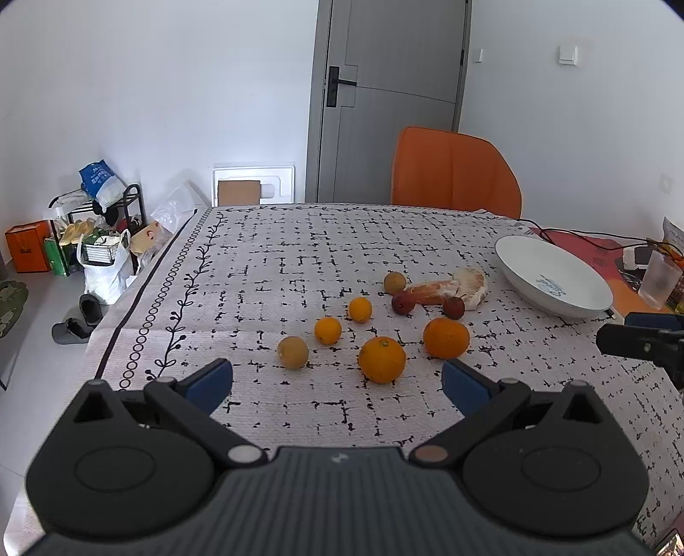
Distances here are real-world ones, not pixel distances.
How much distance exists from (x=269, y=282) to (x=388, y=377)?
7.08 inches

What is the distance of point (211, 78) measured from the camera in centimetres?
132.7

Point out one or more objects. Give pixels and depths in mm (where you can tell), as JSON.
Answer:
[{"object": "empty white bowl", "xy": [552, 274], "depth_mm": 433}, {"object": "orange chair", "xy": [453, 175], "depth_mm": 891}, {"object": "plastic cup", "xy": [661, 278]}, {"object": "rack", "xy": [132, 191], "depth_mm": 1512}]

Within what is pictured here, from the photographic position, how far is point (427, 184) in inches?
32.89

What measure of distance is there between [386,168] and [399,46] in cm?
74.5

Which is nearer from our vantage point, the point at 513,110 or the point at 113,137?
the point at 513,110

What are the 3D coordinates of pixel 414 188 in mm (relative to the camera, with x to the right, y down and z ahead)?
(201, -258, 803)

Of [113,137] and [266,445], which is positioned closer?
[266,445]

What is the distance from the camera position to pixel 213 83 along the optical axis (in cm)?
134.5

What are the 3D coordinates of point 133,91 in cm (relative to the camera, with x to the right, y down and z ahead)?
(-114.8, -108.3, 124.7)

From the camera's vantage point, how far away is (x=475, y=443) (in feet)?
0.202

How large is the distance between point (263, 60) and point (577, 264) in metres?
1.660

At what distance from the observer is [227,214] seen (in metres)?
0.528

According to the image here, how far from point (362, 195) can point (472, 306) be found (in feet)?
5.172

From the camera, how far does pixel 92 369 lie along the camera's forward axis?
0.710 feet

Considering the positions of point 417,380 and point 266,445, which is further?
point 417,380

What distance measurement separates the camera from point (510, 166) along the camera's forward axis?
1263 mm

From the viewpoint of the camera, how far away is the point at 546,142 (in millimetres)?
1006
